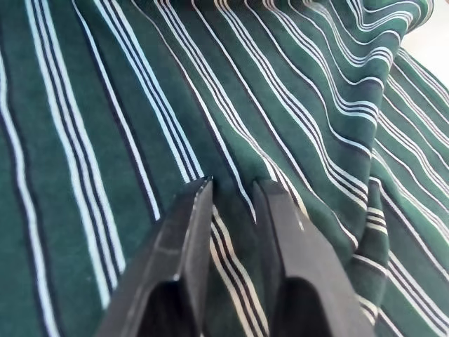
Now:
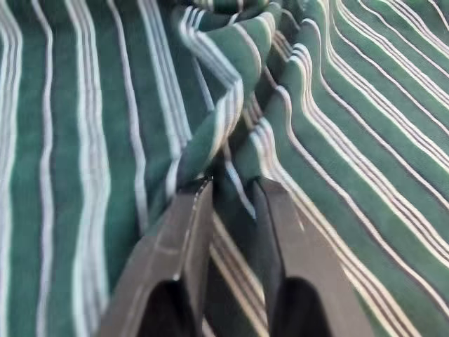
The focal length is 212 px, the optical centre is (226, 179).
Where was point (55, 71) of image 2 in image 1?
out of view
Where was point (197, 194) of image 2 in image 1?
on the gripper
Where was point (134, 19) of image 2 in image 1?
out of view
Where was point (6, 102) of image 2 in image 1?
out of view
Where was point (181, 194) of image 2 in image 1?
on the gripper
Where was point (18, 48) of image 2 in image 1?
out of view
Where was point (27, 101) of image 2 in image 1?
out of view
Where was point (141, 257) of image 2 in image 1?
on the gripper
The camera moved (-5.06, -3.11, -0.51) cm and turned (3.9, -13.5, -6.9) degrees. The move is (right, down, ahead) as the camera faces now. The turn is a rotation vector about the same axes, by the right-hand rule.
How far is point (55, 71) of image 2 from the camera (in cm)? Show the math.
Same point in image 1: out of view, so can't triangulate
Estimated depth ≈ 12.0 cm
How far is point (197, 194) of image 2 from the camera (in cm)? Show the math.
Same point in image 1: it moves with the camera, so can't triangulate
Estimated depth ≈ 7.8 cm
